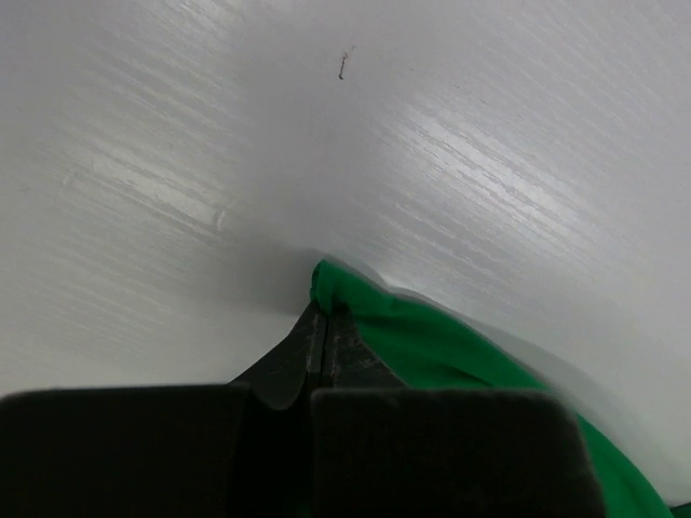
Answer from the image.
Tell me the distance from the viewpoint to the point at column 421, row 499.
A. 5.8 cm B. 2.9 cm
B
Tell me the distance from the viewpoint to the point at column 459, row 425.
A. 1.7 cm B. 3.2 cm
B
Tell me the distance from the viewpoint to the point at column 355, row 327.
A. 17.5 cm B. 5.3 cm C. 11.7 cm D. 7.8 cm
C
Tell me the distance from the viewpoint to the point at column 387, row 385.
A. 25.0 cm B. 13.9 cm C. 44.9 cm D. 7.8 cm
D
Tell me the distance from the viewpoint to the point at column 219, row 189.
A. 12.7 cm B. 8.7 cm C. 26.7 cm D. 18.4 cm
A
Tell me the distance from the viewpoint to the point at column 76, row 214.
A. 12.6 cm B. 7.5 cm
A
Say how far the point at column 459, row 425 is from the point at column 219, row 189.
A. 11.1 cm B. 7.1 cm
A
